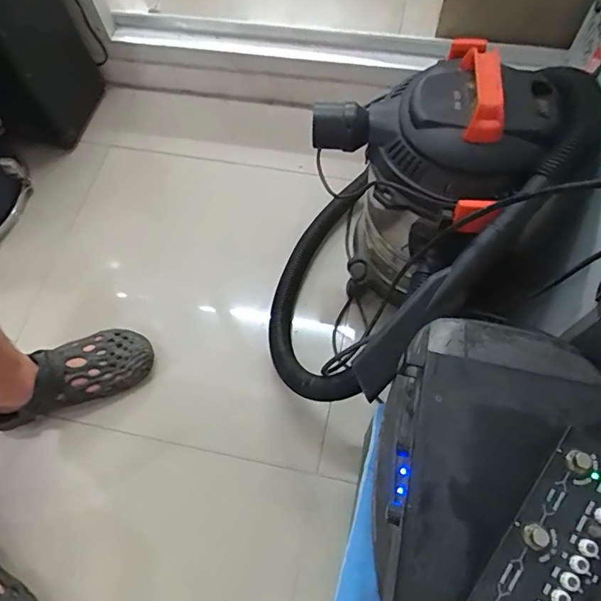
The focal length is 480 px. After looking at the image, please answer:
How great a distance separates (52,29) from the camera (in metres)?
0.977

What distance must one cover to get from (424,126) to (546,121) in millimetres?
151

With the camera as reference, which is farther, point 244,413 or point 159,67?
point 159,67

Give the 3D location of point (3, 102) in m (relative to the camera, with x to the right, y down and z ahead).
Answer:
(-0.601, -0.401, 0.976)

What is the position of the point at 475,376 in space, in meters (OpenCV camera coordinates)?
(0.136, 0.059, 0.371)

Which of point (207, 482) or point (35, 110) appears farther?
point (35, 110)

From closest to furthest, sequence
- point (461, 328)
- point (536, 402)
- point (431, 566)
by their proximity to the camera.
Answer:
point (431, 566) → point (536, 402) → point (461, 328)

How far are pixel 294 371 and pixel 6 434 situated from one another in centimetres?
52.1

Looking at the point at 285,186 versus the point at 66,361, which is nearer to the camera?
the point at 66,361

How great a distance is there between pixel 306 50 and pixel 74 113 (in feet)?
1.747

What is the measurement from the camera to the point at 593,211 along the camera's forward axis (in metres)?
0.553

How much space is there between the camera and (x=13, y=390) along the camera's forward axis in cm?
71.6

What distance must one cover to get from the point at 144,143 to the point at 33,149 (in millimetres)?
231

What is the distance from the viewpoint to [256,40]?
1069 millimetres

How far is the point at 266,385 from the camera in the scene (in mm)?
880

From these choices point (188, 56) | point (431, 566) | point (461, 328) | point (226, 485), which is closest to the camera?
point (431, 566)

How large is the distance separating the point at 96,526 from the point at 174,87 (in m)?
0.962

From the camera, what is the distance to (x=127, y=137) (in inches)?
44.01

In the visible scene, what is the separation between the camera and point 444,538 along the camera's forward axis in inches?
12.66

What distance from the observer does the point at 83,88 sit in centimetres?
107.8

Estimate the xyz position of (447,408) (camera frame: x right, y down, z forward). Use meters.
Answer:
(0.112, 0.082, 0.361)

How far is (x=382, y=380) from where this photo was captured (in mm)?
559

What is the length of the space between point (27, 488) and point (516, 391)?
0.789m
